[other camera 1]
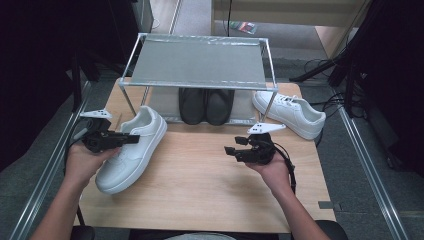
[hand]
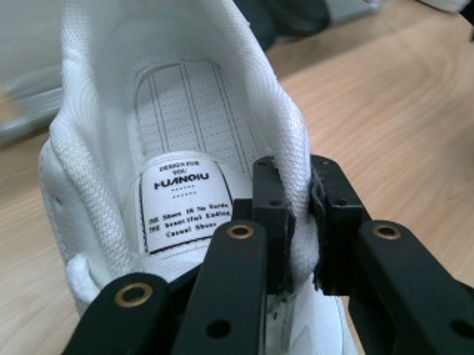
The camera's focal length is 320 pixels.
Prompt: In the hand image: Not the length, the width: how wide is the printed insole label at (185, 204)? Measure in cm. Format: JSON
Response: {"answer_cm": 4}

